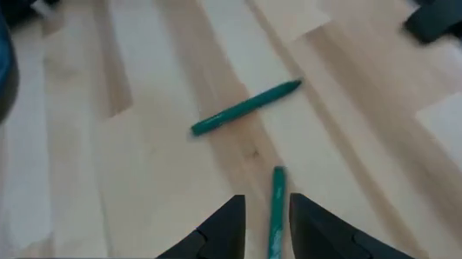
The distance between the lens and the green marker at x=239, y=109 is 21 centimeters.
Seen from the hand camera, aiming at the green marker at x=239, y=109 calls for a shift up.
